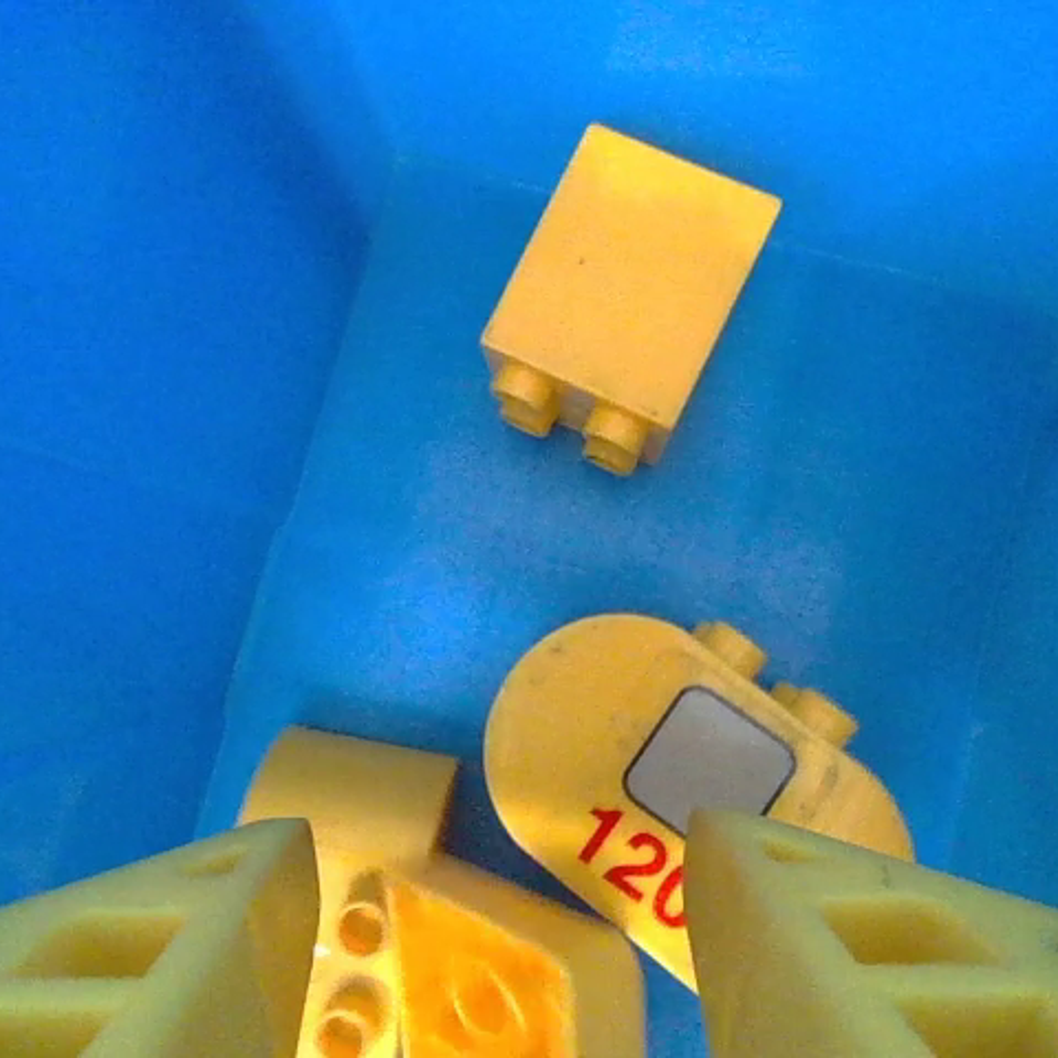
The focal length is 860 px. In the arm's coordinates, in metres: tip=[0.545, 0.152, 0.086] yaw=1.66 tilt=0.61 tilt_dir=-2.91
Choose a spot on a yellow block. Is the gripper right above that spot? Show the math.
Yellow block: at (624, 287)
Spot straight below the gripper: (518, 816)
Gap right in the image ≈ 0.018 m
Gap up in the image ≈ 0.075 m
Image right, in the arm's axes = (cos(yaw), sin(yaw)) = (cos(1.66), sin(1.66)) = (-0.089, 0.996)
Image up, in the arm's axes = (-sin(yaw), cos(yaw)) = (-0.996, -0.089)
Move = gap right * image right + gap up * image up = 0.018 * (-0.089, 0.996) + 0.075 * (-0.996, -0.089) = (-0.076, 0.011) m
Target = tip + move = (0.545, 0.152) + (-0.076, 0.011) = (0.469, 0.163) m
Distance to move = sqrt((-0.076)^2 + 0.011^2) = 0.077 m
Lined up (within 0.02 m)? 0.077 >= 0.02, so no
